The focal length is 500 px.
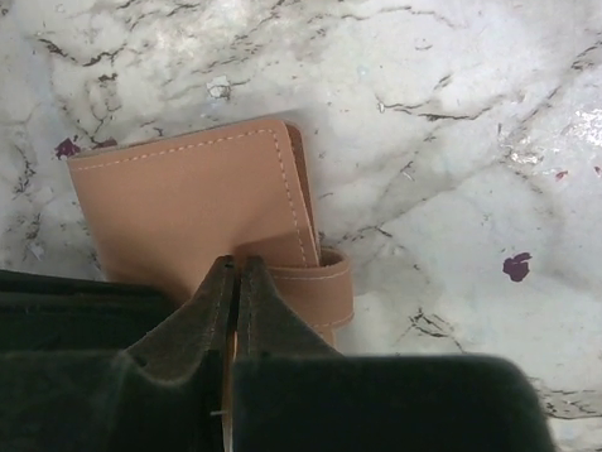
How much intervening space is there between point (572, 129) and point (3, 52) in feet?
0.586

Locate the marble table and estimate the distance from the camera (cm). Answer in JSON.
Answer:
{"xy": [462, 49], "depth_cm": 13.4}

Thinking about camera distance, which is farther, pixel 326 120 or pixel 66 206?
pixel 66 206

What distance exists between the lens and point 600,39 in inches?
5.05

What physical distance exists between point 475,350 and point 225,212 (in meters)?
0.094

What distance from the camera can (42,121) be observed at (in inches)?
6.49

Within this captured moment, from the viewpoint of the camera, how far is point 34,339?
12.5 cm

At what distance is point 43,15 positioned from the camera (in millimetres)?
150

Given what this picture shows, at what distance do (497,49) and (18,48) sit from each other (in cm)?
14.9

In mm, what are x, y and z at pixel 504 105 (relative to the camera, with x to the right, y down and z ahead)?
(55, -33, 138)

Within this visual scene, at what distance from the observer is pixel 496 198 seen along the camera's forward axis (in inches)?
5.84

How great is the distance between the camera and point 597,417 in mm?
170

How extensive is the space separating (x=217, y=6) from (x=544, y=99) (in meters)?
0.095

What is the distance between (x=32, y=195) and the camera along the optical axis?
0.581 feet

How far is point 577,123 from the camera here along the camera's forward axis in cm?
13.7

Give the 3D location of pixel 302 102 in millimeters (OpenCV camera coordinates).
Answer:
(0, -37, 147)
